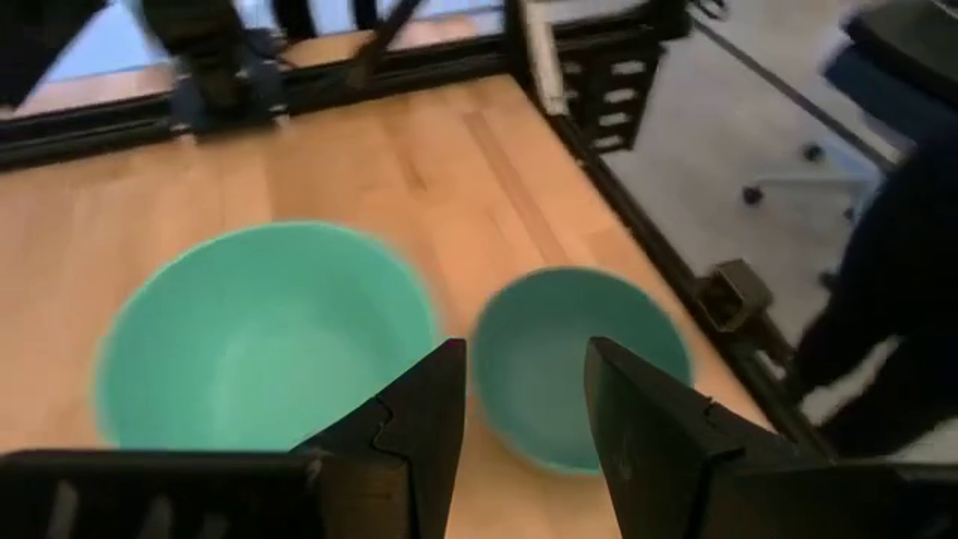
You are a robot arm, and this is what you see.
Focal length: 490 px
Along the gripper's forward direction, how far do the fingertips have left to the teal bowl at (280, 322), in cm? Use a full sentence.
Measured along the approach axis, the fingertips are short of the teal bowl at (280, 322) by 18.7 cm.
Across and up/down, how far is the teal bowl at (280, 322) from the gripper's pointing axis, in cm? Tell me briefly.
Move the gripper 14.3 cm left and 8.1 cm down.
